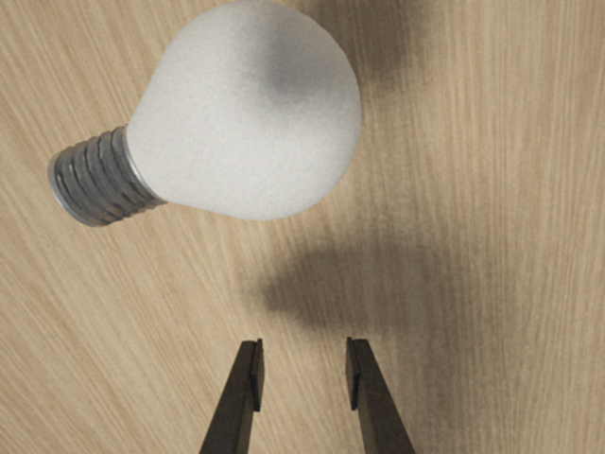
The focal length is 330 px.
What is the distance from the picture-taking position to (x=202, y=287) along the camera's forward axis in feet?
0.500

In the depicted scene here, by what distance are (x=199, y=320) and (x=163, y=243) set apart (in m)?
0.043

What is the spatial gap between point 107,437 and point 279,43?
0.229m

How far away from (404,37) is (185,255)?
0.396 feet

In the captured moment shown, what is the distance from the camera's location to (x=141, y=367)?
0.561ft

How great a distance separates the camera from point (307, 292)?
156 millimetres

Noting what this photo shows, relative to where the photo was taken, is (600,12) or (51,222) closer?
(600,12)

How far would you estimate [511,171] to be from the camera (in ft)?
0.443

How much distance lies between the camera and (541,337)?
6.76 inches

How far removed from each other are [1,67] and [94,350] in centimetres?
12.7

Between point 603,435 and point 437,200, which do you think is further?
point 603,435

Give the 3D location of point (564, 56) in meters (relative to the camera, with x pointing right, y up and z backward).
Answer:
(0.094, 0.061, -0.118)

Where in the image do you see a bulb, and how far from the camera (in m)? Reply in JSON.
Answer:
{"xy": [224, 124], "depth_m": 0.069}

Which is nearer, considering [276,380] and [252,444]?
[276,380]

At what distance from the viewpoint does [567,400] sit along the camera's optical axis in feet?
0.630

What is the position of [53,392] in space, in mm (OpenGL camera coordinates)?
(-132, -88, -176)

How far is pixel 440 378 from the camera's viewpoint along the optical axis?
181 millimetres

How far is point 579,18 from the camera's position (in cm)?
11.4
